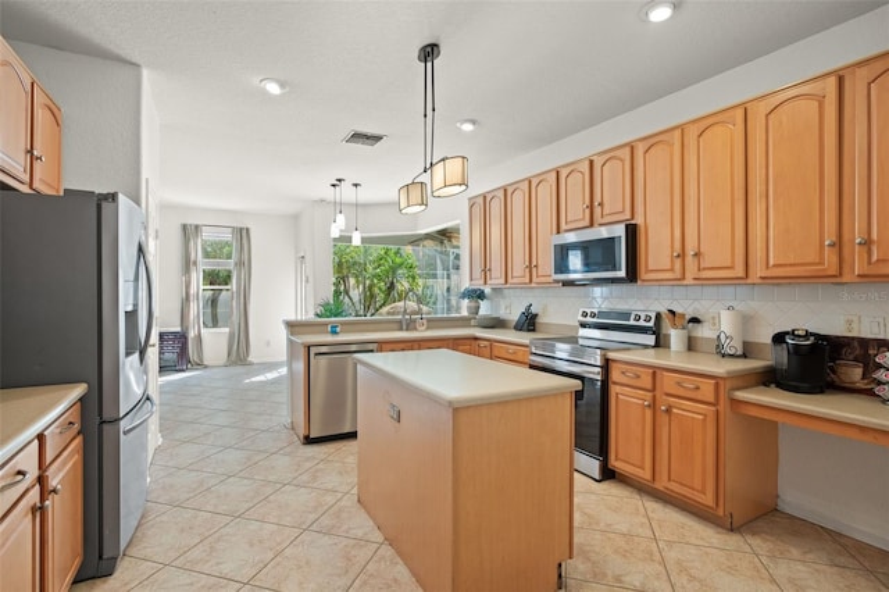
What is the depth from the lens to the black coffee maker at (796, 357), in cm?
227.3
